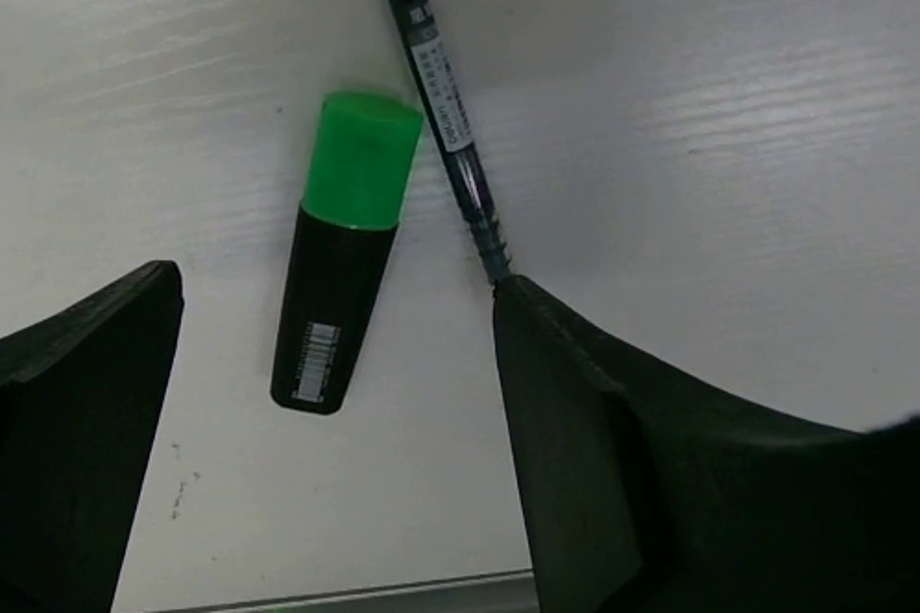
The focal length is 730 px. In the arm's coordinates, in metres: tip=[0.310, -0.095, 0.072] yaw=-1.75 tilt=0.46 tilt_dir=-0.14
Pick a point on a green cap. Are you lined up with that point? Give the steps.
Green cap: pixel (363, 163)
Where the gripper would land: (343, 197)
Error right in the picture ≈ 0.005 m
Error up in the picture ≈ 0.009 m
Picture right, in the arm's axes = (cos(yaw), sin(yaw)) = (cos(-1.75), sin(-1.75)) = (-0.178, -0.984)
Picture up, in the arm's axes = (-sin(yaw), cos(yaw)) = (0.984, -0.178)
Move = error right × picture right + error up × picture up = 0.005 × (-0.178, -0.984) + 0.009 × (0.984, -0.178) = (0.008, -0.007) m
New position = tip + move = (0.310, -0.095) + (0.008, -0.007) = (0.318, -0.102) m
Length of the move = √(0.008² + (-0.007)²) = 0.011 m
Lined up (within 0.02 m)? 0.011 < 0.02, so yes
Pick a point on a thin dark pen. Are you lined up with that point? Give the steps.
Thin dark pen: pixel (440, 102)
Where the gripper would land: (343, 197)
Error right in the picture ≈ 0.024 m
Error up in the picture ≈ 0.023 m
Picture right, in the arm's axes = (cos(yaw), sin(yaw)) = (cos(-1.75), sin(-1.75)) = (-0.178, -0.984)
Picture up, in the arm's axes = (-sin(yaw), cos(yaw)) = (0.984, -0.178)
Move = error right × picture right + error up × picture up = 0.024 × (-0.178, -0.984) + 0.023 × (0.984, -0.178) = (0.018, -0.028) m
New position = tip + move = (0.310, -0.095) + (0.018, -0.028) = (0.328, -0.123) m
Length of the move = √(0.018² + (-0.028)²) = 0.033 m
Lined up (within 0.02 m)? 0.033 ≥ 0.02, so no
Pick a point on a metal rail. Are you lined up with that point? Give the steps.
Metal rail: pixel (326, 612)
Where the gripper would land: (343, 197)
Error right in the picture ≈ -0.010 m
Error up in the picture ≈ -0.197 m
Picture right, in the arm's axes = (cos(yaw), sin(yaw)) = (cos(-1.75), sin(-1.75)) = (-0.178, -0.984)
Picture up, in the arm's axes = (-sin(yaw), cos(yaw)) = (0.984, -0.178)
Move = error right × picture right + error up × picture up = -0.010 × (-0.178, -0.984) + (-0.197) × (0.984, -0.178) = (-0.192, 0.045) m
New position = tip + move = (0.310, -0.095) + (-0.192, 0.045) = (0.118, -0.050) m
Length of the move = √((-0.192)² + 0.045²) = 0.197 m
Lined up (within 0.02 m)? 0.197 ≥ 0.02, so no
